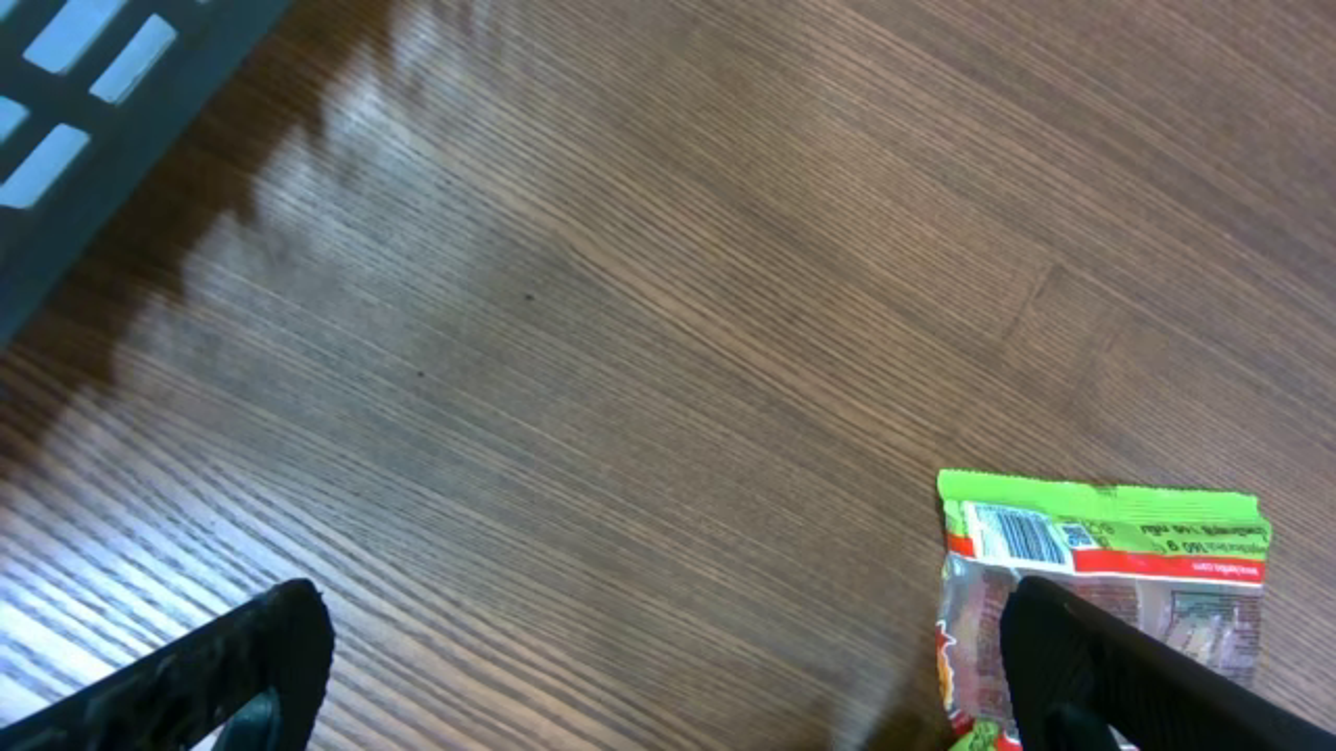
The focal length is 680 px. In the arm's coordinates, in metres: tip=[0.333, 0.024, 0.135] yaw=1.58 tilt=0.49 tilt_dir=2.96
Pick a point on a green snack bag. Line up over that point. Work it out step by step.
Green snack bag: at (1153, 549)
Spot straight below the gripper: (623, 481)
Gap right in the picture ~ 0.208 m
Gap up in the picture ~ -0.026 m
Picture right, in the arm's axes = (cos(yaw), sin(yaw)) = (cos(1.58), sin(1.58)) = (-0.009, 1.000)
Picture up, in the arm's axes = (-sin(yaw), cos(yaw)) = (-1.000, -0.009)
Move = gap right * picture right + gap up * picture up = 0.208 * (-0.009, 1.000) + (-0.026) * (-1.000, -0.009) = (0.024, 0.208) m
Goal = tip + move = (0.333, 0.024) + (0.024, 0.208) = (0.357, 0.232) m
Distance to move = sqrt(0.024**2 + 0.208**2) = 0.209 m
Lined up before moving (within 0.02 m)? 0.209 >= 0.02, so no
